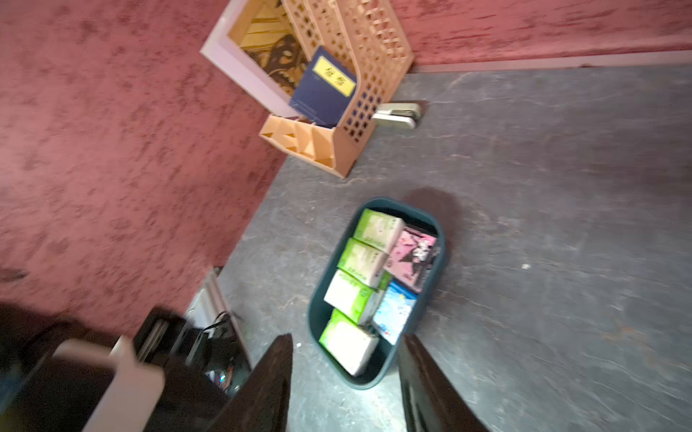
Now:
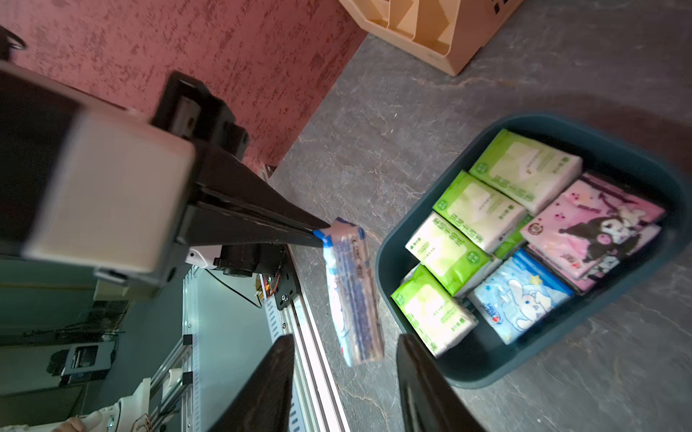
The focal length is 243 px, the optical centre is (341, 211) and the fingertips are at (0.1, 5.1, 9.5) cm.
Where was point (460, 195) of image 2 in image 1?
[350, 254]
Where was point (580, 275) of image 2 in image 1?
[414, 284]
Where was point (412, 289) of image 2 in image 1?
[331, 329]
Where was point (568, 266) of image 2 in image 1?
[407, 280]
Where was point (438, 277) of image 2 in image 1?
[346, 313]
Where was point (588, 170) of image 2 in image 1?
[407, 224]
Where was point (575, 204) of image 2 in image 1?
[403, 244]
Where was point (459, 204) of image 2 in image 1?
[351, 259]
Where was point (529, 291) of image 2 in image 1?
[400, 305]
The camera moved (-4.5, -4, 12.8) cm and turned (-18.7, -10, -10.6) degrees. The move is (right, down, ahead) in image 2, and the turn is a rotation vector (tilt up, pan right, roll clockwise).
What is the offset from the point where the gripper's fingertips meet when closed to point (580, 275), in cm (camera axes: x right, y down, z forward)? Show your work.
Same point in image 1: (414, 284)
Lens distortion: small
Without the rotation = (414, 284) rotated by (18.7, 10, 10.6) degrees = (450, 221)
Shift in x = 450 - 580 = -130 px
Pixels from centre = 450 - 341 = 109 px
Depth = (focal length * move right - pixels from centre * move ahead) / shift = (243 * (-4.5) - 109 * 12.8) / (-130) = (-1093.5 - 1395.2) / (-130) = -2488.7 / (-130) = 19.1 cm
Right of the camera ≈ 18.9 cm
Down from the camera ≈ 4.8 cm
Offset = (right, down, depth) - fingertips = (18.9, 4.8, 19.1) - (0.1, 5.1, 9.5) = (18.8, -0.3, 9.6) cm
Would closing now pinch that exact spot? no
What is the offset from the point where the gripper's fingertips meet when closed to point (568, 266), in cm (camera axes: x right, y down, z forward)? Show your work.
Same point in image 1: (407, 280)
Lens distortion: small
Without the rotation = (407, 280) rotated by (18.7, 10, 10.6) degrees = (444, 216)
Shift in x = 444 - 568 = -124 px
Pixels from centre = 444 - 341 = 103 px
Depth = (focal length * move right - pixels from centre * move ahead) / shift = (243 * (-4.5) - 103 * 12.8) / (-124) = (-1093.5 - 1318.4) / (-124) = -2411.9 / (-124) = 19.5 cm
Right of the camera ≈ 18.3 cm
Down from the camera ≈ 4.1 cm
Offset = (right, down, depth) - fingertips = (18.3, 4.1, 19.5) - (0.1, 5.1, 9.5) = (18.2, -1.0, 10.0) cm
Would closing now pinch that exact spot? no
